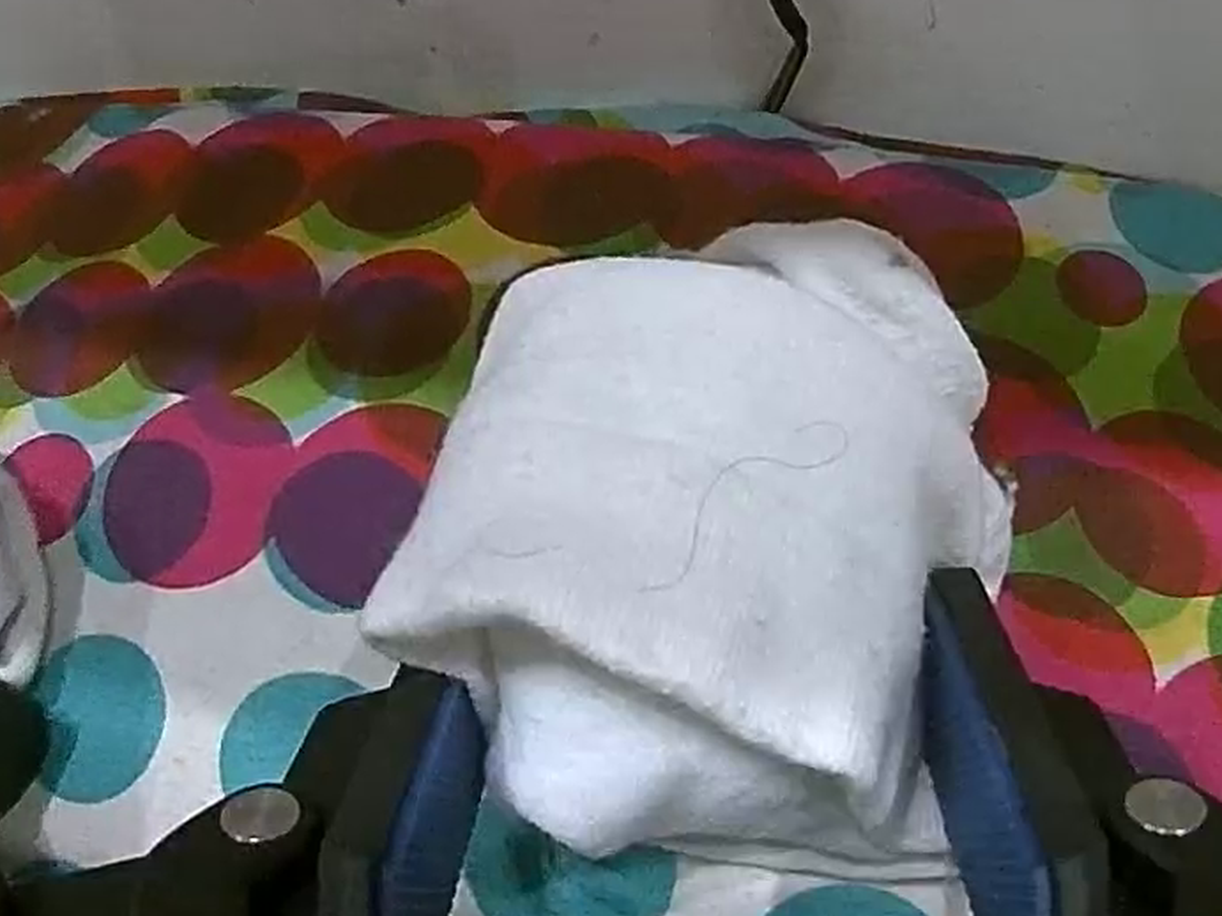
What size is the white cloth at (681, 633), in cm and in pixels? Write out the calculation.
Actual size ≈ 5.9 cm
Opposite edges: (667, 844), (707, 251)
Size in the image = √((707 - 667)² + (844 - 251)²) = 594 px
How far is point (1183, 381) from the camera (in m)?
0.150
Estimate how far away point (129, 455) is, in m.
0.149
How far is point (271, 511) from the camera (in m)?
0.143
